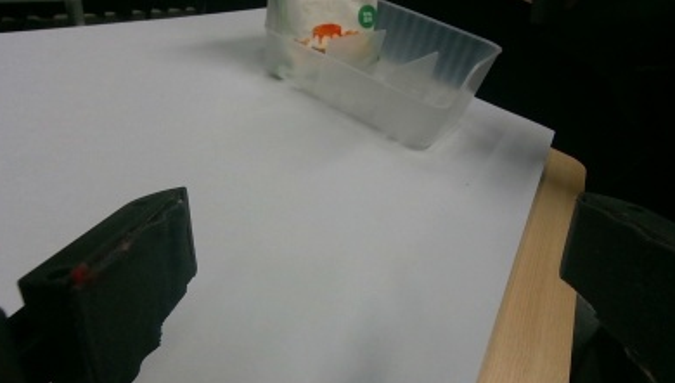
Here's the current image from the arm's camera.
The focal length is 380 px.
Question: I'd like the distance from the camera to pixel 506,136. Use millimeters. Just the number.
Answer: 454

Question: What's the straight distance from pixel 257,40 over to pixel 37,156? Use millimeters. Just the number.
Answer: 335

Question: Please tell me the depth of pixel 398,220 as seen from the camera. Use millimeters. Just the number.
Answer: 284

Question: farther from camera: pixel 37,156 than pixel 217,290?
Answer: Yes.

